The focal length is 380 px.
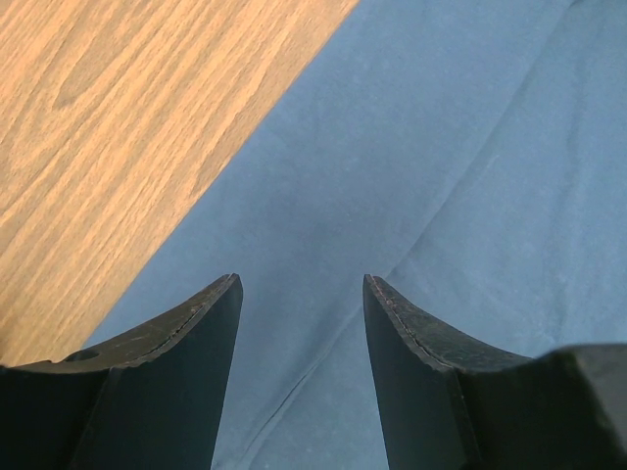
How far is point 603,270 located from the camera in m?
0.23

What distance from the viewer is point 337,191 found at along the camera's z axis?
0.733 feet

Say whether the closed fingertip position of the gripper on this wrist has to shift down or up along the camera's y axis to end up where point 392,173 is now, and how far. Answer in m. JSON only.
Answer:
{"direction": "up", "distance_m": 0.055}

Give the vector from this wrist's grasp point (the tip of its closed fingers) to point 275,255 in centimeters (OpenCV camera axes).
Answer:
(-1.8, -0.8, 7.2)

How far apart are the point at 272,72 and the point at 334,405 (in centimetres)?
19.8

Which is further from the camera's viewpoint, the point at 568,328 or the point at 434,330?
the point at 568,328

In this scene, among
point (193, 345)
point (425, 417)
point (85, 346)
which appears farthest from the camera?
point (85, 346)

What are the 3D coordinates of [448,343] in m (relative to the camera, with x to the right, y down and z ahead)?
(0.028, 0.022, 0.080)

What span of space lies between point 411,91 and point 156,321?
7.67 inches

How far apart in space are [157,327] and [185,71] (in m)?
0.18

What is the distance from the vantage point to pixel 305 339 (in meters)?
0.22

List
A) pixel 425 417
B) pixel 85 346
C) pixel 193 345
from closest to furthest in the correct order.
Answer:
pixel 425 417 → pixel 193 345 → pixel 85 346

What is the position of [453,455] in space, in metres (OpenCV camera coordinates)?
(0.023, 0.036, 0.063)

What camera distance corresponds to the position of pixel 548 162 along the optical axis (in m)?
0.23

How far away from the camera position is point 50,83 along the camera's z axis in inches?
8.74

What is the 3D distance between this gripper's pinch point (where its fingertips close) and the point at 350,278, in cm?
7.7

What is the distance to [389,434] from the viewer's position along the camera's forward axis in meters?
0.10

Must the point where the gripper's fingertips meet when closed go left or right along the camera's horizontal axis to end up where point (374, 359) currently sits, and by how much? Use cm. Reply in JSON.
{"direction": "right", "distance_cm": 2.5}

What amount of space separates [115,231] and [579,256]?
274 millimetres

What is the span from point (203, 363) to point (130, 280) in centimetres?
13.9

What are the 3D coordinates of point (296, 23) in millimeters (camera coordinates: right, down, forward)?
(-12, -129, 226)

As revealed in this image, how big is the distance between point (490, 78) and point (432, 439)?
22.3cm

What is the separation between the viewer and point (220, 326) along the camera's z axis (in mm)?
124

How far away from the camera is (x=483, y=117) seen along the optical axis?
227mm

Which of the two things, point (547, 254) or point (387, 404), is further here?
point (547, 254)

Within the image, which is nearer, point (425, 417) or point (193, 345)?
point (425, 417)

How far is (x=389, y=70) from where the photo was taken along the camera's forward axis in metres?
0.23
